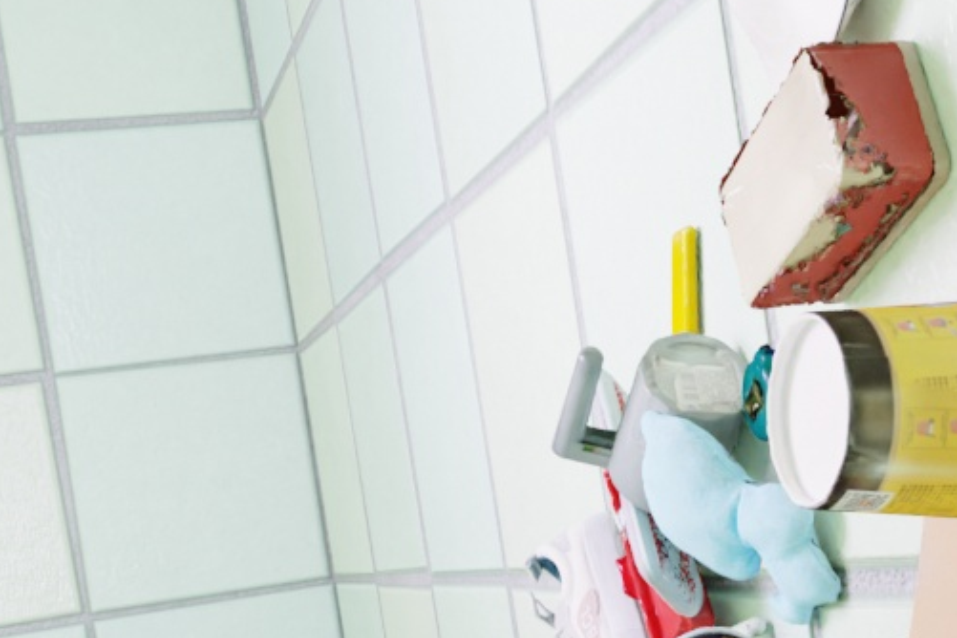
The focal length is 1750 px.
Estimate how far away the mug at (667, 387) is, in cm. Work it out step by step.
Opposite edges: (557, 426), (744, 427)
Physical size ~ 12.7 cm
Size in the image = sqrt((744 - 557)**2 + (427 - 426)**2) = 187 px
Distance = focal length * physical size / size in the image = 1750 * 12.7 / 187 = 118.9 cm
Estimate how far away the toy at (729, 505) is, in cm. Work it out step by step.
Opposite edges: (643, 450), (840, 598)
Physical size ~ 15.8 cm
Size in the image = sqrt((840 - 643)**2 + (598 - 450)**2) = 246 px
Distance = focal length * physical size / size in the image = 1750 * 15.8 / 246 = 112.4 cm
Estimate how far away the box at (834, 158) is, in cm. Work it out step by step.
Opposite edges: (912, 44), (753, 307)
Physical size ~ 16.8 cm
Size in the image = sqrt((912 - 753)**2 + (307 - 44)**2) = 307 px
Distance = focal length * physical size / size in the image = 1750 * 16.8 / 307 = 95.8 cm
